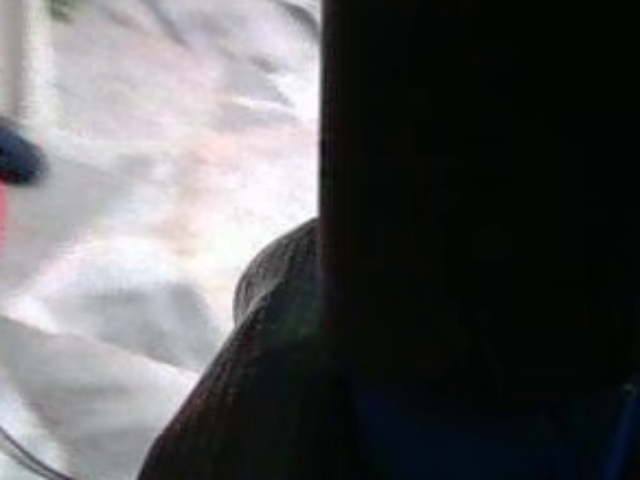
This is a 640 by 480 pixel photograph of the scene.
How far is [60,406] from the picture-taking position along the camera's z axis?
3.349 feet

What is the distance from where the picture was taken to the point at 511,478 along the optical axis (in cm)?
6.1

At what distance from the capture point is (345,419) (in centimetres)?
6.1

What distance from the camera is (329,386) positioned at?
0.06 m

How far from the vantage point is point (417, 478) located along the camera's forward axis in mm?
62
